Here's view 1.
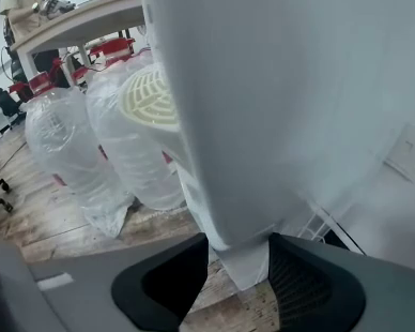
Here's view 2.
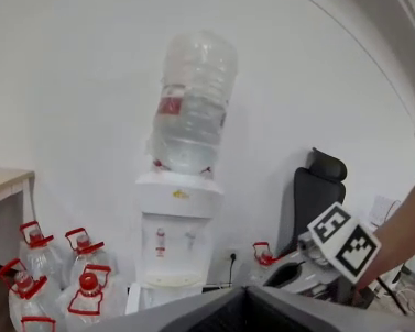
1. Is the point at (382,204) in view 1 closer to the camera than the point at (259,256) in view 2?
Yes.
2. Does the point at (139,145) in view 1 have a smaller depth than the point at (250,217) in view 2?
Yes.
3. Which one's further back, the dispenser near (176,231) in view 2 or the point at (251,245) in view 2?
The point at (251,245) in view 2.
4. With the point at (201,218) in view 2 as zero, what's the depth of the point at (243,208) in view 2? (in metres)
0.348m.
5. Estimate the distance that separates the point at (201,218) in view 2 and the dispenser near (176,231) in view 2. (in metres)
0.107m.
